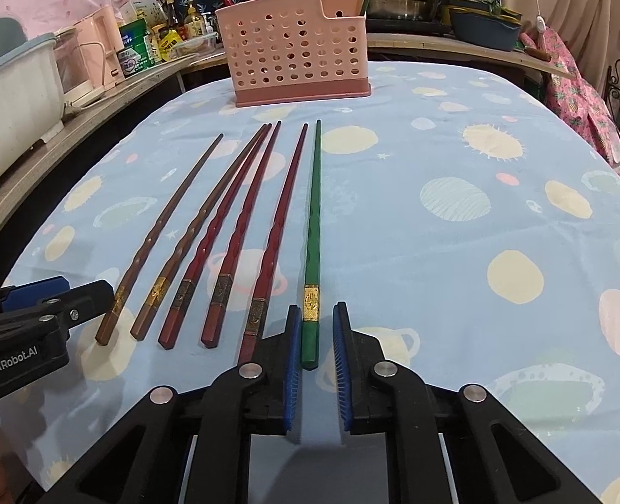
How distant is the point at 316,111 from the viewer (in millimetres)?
295

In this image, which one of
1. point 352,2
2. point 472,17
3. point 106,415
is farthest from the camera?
point 472,17

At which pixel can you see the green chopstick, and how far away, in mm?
(313, 227), 170 mm

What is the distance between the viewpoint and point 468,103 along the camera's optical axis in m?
0.285

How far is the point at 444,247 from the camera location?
14.9 cm

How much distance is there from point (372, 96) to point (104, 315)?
0.353 m

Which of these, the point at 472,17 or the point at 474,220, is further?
the point at 472,17

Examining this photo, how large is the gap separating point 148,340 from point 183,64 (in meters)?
0.668

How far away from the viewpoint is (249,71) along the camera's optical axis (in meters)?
0.322

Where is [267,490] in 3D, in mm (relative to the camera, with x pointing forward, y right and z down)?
(82, -17, 90)

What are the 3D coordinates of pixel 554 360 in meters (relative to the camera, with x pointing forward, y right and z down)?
(0.091, 0.112, 0.052)

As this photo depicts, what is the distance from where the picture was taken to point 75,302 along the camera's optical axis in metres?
0.110

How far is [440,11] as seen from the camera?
631 mm

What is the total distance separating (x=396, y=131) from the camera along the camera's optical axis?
0.800 ft

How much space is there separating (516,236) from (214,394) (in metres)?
0.175

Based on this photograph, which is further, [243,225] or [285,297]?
[243,225]

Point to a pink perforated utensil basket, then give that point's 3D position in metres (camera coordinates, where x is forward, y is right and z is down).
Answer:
[298, 57], at (0.297, -0.016, -0.236)

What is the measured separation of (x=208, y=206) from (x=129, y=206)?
0.097 metres

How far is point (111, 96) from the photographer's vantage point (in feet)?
1.314
